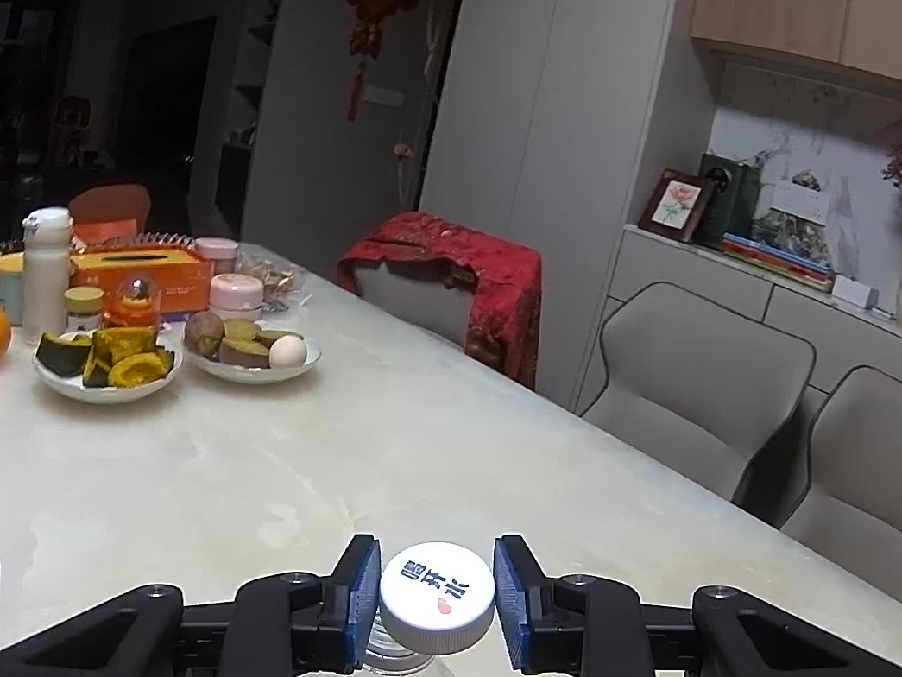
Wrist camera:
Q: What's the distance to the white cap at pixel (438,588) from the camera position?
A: ~12.3 centimetres.
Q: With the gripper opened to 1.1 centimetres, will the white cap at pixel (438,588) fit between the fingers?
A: No.
